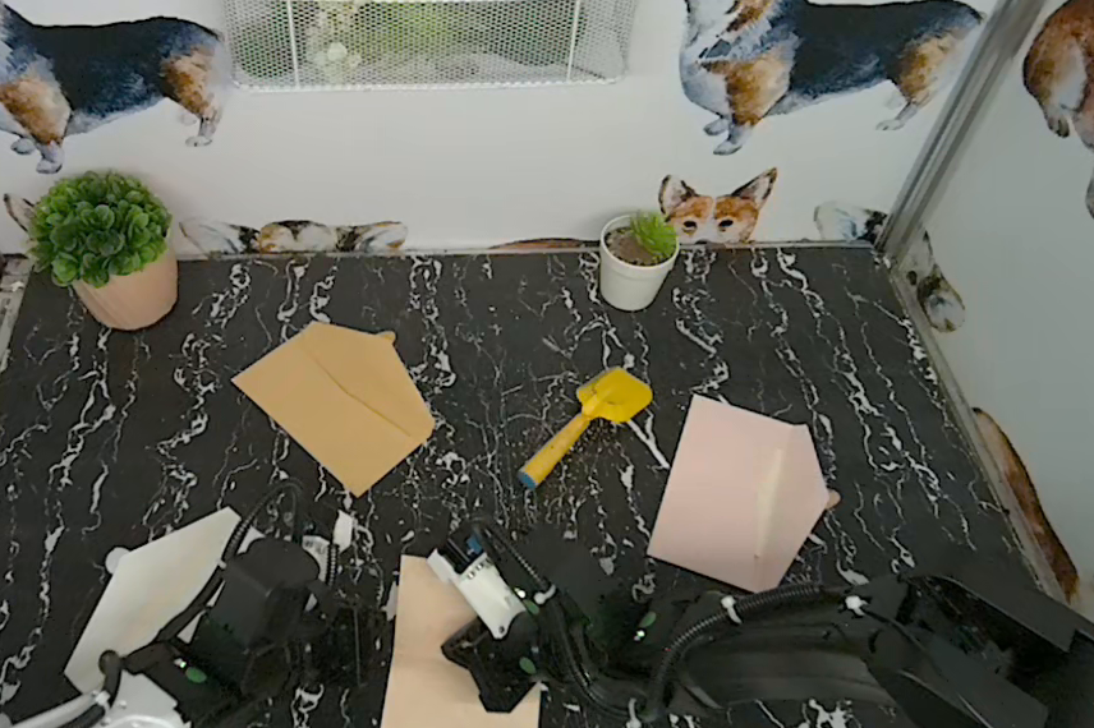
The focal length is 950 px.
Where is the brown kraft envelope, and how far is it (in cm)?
(349, 395), 109.1 cm
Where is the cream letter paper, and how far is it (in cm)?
(436, 712), 87.3 cm
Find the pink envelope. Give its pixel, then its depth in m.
(748, 494), 1.008 m
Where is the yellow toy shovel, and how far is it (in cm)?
(616, 396), 108.9 cm
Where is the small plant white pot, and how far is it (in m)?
(638, 245), 1.125 m
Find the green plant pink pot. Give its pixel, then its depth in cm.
(105, 239), 103.8 cm
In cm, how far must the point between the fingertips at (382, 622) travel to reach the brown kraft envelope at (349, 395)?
29.8
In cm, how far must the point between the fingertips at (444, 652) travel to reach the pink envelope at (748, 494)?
37.0
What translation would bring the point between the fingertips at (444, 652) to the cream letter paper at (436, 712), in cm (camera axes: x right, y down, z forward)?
-0.8, 5.0, -1.5
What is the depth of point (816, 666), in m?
0.545
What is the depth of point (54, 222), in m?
1.036
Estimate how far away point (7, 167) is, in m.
1.156
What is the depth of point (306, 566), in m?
0.708
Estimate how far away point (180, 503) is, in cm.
101.4
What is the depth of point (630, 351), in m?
1.142
